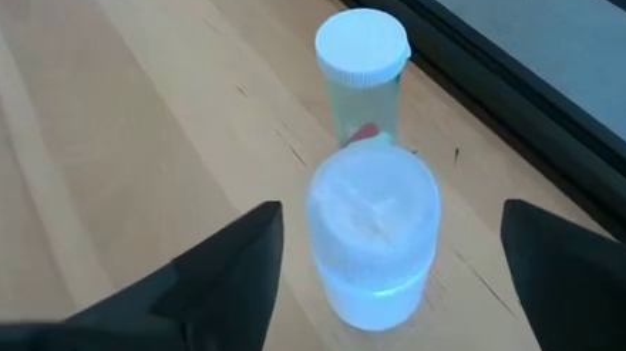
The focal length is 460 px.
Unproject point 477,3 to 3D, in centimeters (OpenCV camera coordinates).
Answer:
(53.0, -55.5, 141.3)

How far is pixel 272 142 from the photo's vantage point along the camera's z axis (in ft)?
0.619

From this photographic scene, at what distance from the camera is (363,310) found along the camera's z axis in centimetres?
13.1

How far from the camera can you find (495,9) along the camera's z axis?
138.8 cm

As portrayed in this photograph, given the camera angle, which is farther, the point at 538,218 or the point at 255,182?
the point at 255,182

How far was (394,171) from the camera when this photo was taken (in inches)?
4.15

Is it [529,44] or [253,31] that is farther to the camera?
[529,44]

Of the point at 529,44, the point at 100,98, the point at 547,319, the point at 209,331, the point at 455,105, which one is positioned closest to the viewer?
the point at 209,331

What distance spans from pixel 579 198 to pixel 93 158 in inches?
7.42

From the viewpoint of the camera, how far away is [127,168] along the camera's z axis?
0.192m

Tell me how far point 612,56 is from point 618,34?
0.324 feet

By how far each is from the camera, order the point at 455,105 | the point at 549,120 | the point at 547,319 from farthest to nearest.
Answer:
1. the point at 455,105
2. the point at 549,120
3. the point at 547,319

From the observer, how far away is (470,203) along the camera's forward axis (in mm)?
162

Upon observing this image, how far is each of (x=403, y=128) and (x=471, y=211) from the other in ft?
0.142

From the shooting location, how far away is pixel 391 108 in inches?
5.70

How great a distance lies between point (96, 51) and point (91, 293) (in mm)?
123

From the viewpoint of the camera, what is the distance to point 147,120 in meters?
0.204

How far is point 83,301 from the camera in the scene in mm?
166

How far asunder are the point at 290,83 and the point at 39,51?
0.428ft

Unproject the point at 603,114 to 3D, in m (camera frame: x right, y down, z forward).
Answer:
(0.770, -0.160, 1.139)

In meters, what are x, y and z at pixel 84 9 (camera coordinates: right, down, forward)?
(-0.120, -0.088, 0.250)

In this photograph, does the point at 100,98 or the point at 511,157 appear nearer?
the point at 511,157

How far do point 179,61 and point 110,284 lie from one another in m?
0.104
